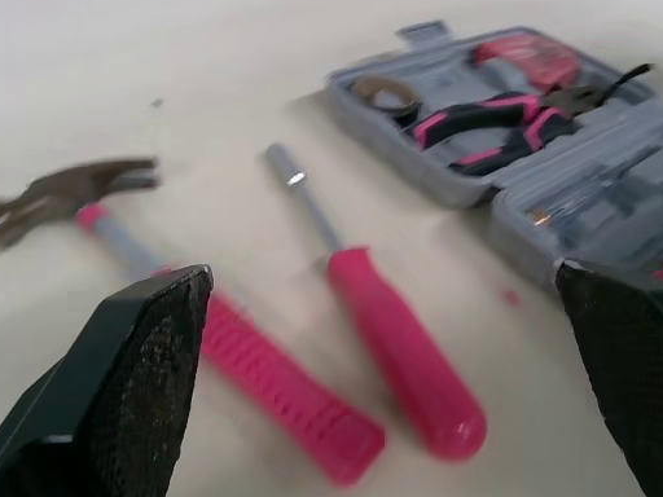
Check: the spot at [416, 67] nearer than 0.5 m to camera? yes
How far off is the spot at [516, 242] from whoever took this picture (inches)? about 8.4 in
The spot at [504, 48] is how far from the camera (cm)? about 34.4 cm
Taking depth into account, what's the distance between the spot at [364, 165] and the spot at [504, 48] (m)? about 0.164 m
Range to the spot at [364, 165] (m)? about 0.257 m
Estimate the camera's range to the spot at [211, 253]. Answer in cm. about 20.9 cm
